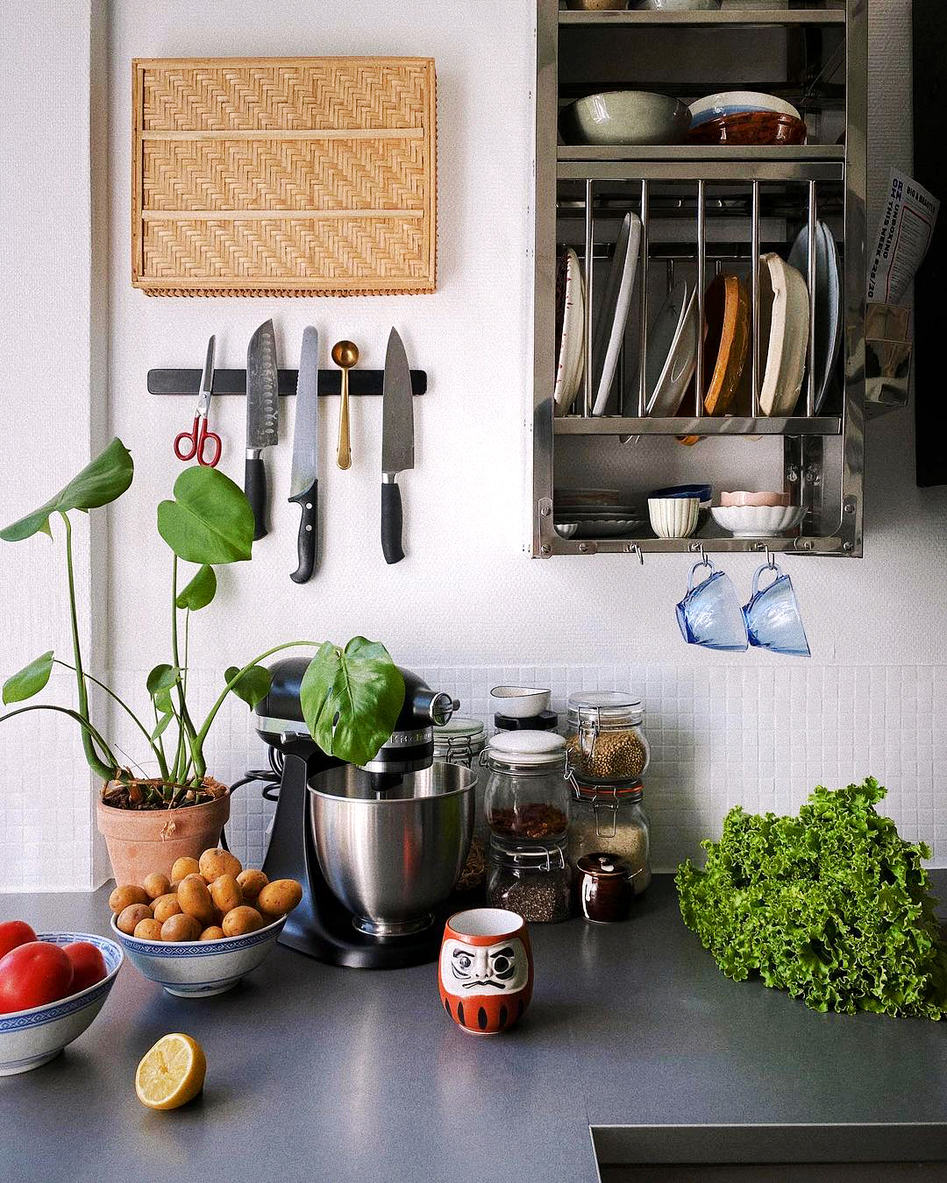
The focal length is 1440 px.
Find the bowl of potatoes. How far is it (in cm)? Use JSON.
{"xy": [202, 922], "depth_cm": 145.2}
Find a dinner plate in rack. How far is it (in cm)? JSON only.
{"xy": [615, 310], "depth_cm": 165.0}
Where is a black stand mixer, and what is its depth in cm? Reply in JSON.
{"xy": [365, 831], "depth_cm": 154.1}
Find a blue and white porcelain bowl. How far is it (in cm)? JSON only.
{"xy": [199, 959], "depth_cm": 143.6}
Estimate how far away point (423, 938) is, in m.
1.588
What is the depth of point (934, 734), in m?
1.881
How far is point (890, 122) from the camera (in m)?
1.859
